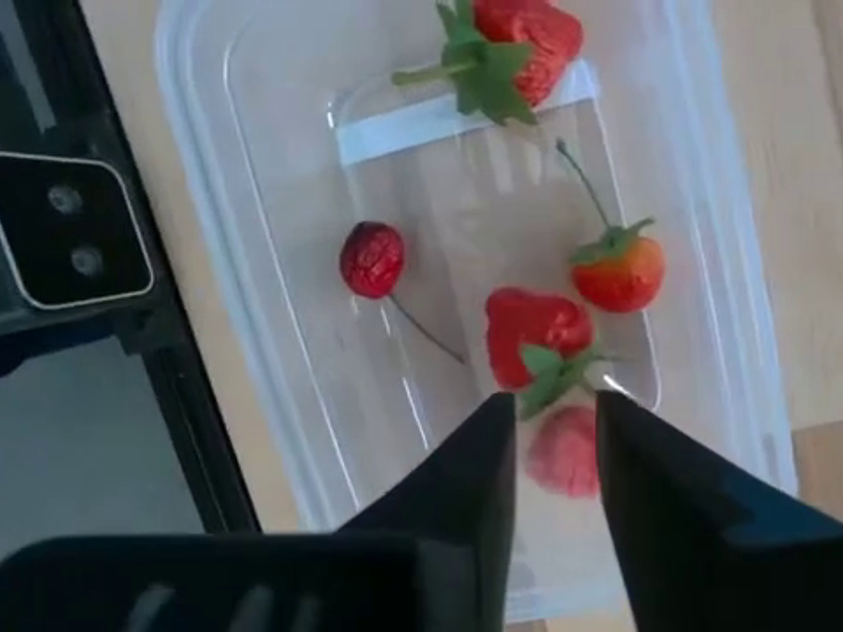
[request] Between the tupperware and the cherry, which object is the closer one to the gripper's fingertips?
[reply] cherry
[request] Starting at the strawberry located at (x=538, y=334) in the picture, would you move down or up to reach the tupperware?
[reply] up
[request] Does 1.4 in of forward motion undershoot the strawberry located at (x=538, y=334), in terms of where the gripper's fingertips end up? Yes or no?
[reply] Yes.
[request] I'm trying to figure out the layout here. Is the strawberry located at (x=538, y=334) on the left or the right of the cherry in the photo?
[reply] right
